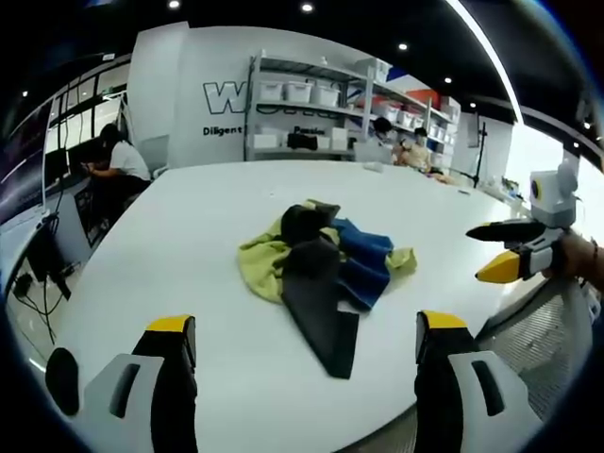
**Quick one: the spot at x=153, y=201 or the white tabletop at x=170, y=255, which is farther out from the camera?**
the spot at x=153, y=201

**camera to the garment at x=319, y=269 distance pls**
0.3 m

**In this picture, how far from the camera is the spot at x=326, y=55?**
2.2 m

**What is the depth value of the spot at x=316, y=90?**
2.0 m

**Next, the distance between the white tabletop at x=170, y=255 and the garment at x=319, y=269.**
0.3 m

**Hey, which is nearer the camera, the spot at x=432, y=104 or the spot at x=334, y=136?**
the spot at x=334, y=136

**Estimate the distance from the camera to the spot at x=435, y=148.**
3.8 m

